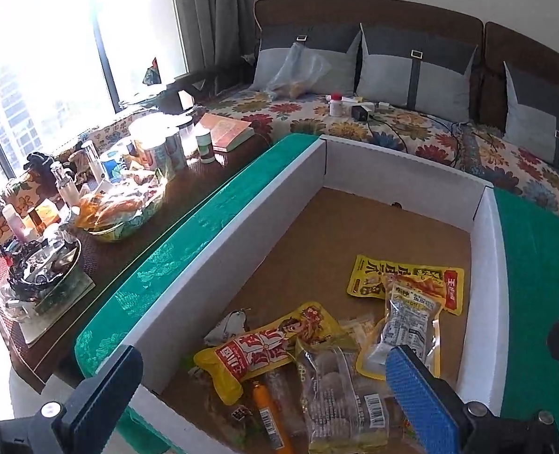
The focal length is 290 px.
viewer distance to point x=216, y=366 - 25 centimeters
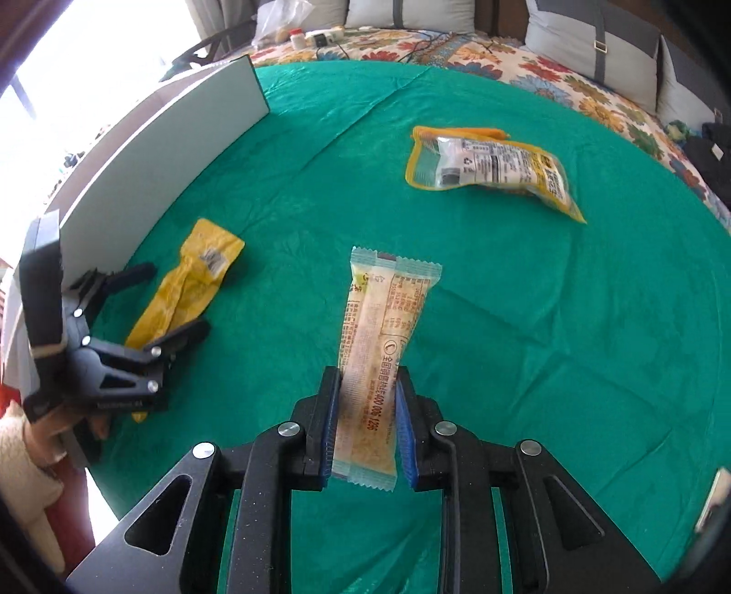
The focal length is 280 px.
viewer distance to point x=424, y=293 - 12 centimeters
